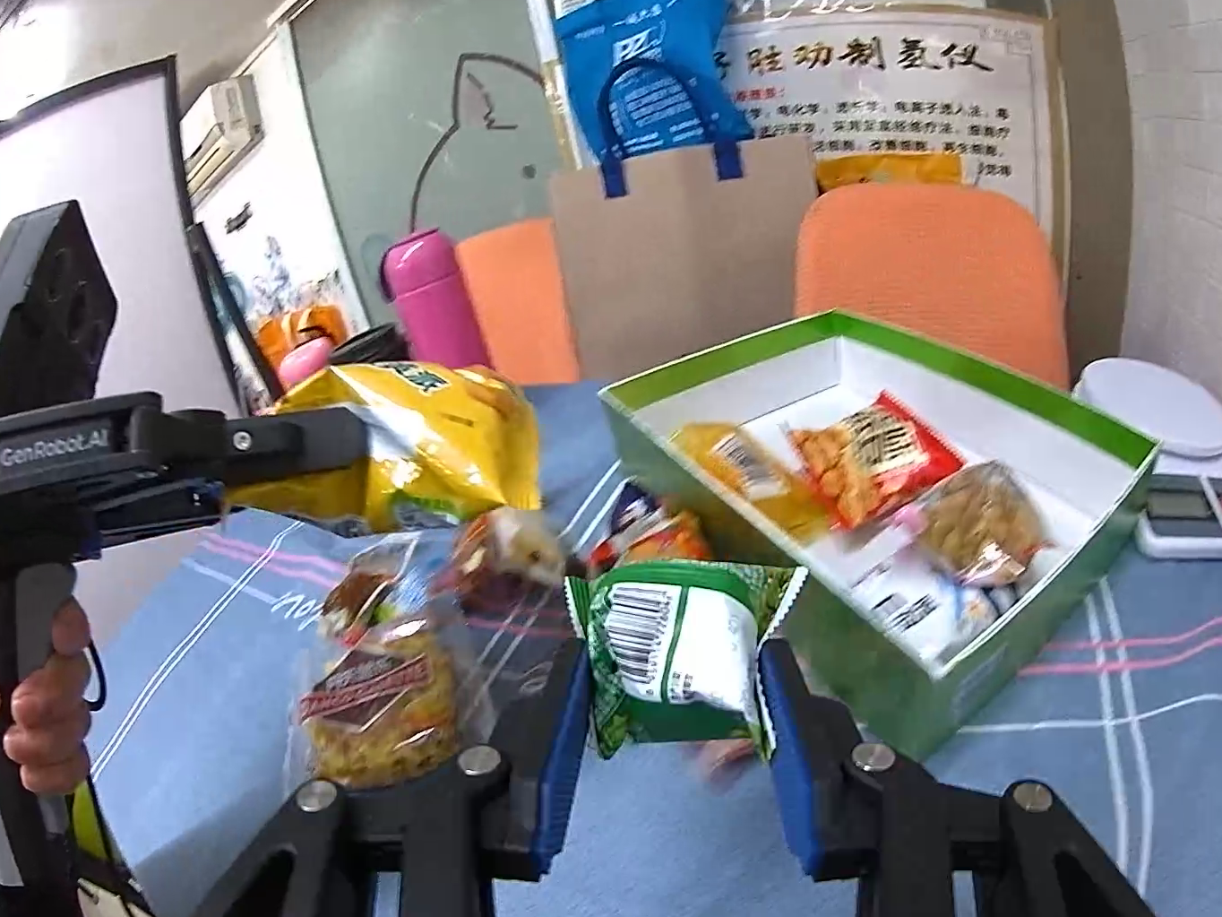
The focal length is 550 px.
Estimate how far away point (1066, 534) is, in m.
0.262
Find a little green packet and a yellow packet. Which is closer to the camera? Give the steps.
Little green packet: pixel (674, 636), depth ≈ 10.8 cm
Yellow packet: pixel (450, 437), depth ≈ 14.0 cm
Depths: 10.8 < 14.0
Closer: little green packet
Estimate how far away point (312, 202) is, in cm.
122.6
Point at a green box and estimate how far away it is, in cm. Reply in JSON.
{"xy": [808, 373], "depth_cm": 42.7}
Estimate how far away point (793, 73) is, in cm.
72.0
